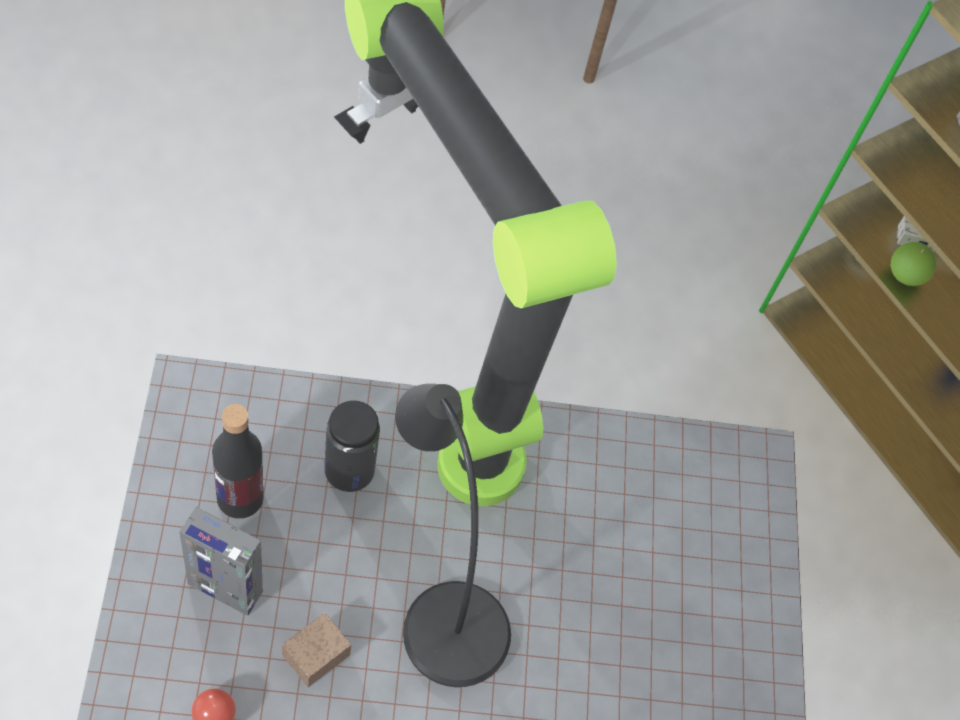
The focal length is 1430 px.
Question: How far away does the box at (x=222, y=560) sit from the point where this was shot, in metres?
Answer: About 1.65 metres.

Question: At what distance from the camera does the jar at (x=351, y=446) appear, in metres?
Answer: About 1.76 metres.

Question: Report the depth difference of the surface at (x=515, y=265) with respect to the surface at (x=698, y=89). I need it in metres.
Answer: About -2.03 metres.

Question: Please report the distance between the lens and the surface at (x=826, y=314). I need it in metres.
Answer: About 3.14 metres.

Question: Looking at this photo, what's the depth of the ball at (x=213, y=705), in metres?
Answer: About 1.67 metres.

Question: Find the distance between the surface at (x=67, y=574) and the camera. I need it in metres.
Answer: About 2.66 metres.

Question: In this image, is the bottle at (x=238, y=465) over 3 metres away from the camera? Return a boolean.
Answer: False

